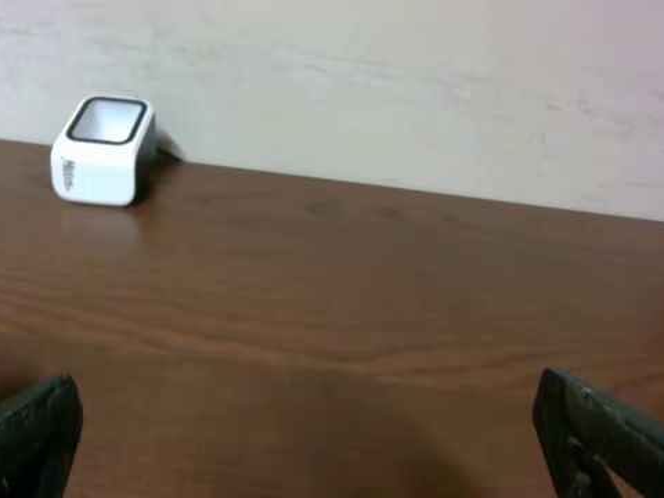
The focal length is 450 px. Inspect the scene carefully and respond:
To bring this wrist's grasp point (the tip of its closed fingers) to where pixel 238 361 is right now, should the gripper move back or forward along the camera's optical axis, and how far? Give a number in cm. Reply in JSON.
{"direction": "forward", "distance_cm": 21.8}

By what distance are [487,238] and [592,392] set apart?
18.44 inches

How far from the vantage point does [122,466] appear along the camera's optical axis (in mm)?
236

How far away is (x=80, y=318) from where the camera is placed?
0.323m

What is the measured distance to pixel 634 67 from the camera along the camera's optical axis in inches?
21.01

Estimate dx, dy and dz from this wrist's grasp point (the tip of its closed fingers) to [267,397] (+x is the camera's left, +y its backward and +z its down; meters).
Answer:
(0.035, -0.197, 0.063)

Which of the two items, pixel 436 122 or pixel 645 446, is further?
pixel 436 122

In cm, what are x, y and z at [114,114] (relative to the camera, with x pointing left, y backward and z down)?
(24.2, -47.9, -15.0)

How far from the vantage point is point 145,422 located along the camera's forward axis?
0.855ft

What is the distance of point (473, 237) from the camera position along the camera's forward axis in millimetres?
529

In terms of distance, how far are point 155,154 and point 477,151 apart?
40.6 cm

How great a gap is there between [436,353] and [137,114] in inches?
15.62

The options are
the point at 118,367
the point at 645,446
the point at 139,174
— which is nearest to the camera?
the point at 645,446

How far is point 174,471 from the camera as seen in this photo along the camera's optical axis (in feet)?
0.784

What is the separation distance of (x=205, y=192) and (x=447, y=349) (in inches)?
12.84

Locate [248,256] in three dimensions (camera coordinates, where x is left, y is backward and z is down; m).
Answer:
(0.081, -0.427, 0.007)

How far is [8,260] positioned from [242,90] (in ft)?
1.045

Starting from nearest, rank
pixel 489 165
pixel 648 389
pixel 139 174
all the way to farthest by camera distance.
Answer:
pixel 648 389 < pixel 139 174 < pixel 489 165

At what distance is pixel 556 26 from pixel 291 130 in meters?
0.321

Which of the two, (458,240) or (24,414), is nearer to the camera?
(24,414)

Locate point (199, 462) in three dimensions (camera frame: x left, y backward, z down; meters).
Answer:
(0.074, -0.246, 0.120)

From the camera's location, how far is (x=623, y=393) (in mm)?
347

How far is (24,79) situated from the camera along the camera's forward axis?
532 mm

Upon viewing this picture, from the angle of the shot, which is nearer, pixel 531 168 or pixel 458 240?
pixel 458 240

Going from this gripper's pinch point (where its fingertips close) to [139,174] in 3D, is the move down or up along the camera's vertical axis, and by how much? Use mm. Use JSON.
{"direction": "up", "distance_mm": 114}

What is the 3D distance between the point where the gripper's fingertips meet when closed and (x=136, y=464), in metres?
0.194

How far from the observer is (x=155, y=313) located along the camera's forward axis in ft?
1.116
